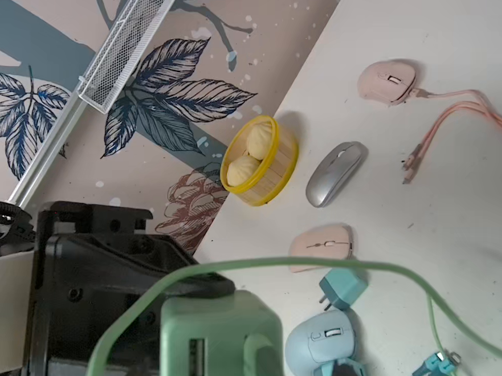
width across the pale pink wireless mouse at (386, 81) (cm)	8.4
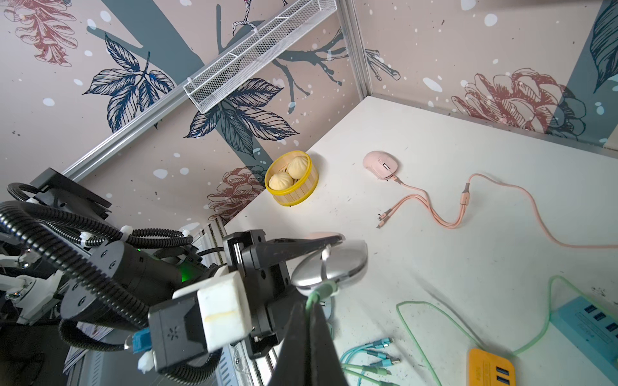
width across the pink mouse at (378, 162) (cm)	6.2
